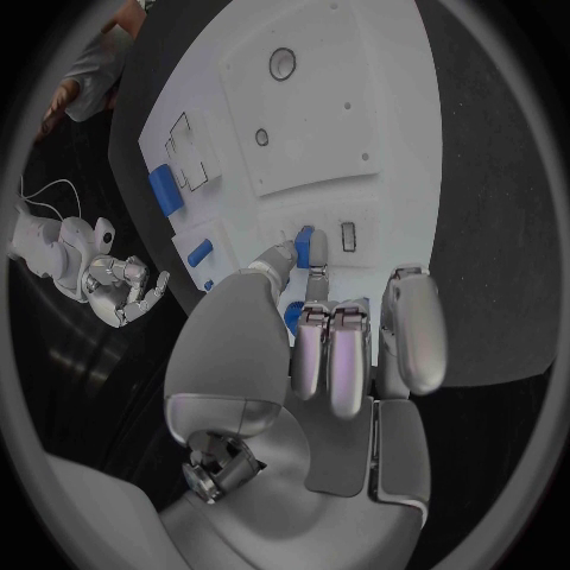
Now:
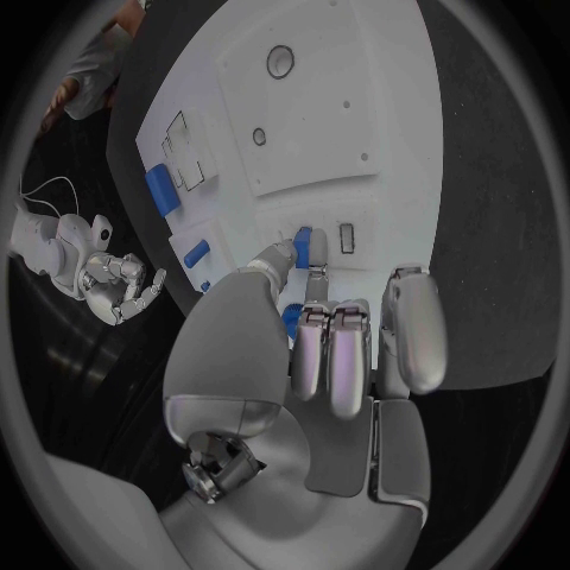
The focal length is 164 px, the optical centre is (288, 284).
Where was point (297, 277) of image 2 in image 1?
[298, 276]
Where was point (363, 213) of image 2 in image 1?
[364, 211]
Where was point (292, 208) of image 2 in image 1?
[295, 207]
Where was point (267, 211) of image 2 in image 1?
[270, 211]
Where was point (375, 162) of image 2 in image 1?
[376, 161]
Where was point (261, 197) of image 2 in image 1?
[264, 197]
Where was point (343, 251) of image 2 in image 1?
[345, 249]
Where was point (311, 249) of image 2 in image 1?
[311, 251]
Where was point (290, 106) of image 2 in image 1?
[292, 107]
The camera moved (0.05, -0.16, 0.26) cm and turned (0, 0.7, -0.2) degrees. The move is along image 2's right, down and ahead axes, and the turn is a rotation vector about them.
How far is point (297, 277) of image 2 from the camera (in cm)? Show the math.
Same point in image 1: (298, 276)
Lens distortion: small
With the camera's turn undone = (298, 276) rotated by (0, -0.7, 0.2) degrees = (296, 276)
Shift in x = 296 - 297 = -1 px, too small to triangulate
Depth ≈ 18.3 cm
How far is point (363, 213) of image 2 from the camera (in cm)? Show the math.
Same point in image 1: (364, 211)
Lens distortion: too large to triangulate
Depth ≈ 11.0 cm
